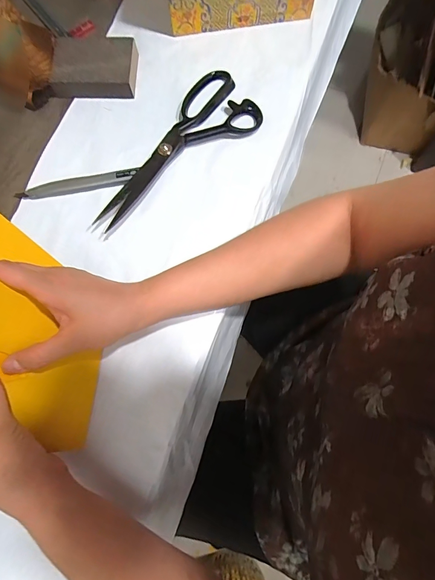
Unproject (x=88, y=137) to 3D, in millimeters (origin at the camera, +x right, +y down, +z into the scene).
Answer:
(-157, -186, 431)

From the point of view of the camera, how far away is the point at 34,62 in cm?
45.8

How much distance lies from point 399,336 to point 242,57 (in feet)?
1.364

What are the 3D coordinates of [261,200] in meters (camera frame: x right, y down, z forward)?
(0.051, -0.104, 0.414)

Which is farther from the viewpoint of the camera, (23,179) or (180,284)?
(23,179)

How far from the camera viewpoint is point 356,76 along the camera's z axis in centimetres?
137.2

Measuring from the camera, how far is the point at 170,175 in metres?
0.413

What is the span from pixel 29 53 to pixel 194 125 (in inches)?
9.83

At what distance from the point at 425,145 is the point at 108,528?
1.318 meters

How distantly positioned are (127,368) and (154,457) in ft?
0.292

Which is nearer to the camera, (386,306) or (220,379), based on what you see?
(386,306)

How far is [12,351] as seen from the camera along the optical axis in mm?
295

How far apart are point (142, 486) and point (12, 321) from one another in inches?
7.61

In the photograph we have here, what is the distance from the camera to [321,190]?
119.5 centimetres

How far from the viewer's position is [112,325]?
1.007 feet

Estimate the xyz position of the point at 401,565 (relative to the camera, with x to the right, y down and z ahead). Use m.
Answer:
(0.092, 0.138, 0.176)

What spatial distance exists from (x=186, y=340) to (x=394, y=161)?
1.177 meters

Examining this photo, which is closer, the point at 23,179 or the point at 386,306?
the point at 386,306

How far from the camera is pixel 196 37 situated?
0.460m

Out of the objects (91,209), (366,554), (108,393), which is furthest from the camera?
(91,209)

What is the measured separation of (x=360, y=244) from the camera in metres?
0.330

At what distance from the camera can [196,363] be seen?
367mm

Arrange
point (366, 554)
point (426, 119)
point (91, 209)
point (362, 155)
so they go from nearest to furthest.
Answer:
point (366, 554) < point (91, 209) < point (426, 119) < point (362, 155)
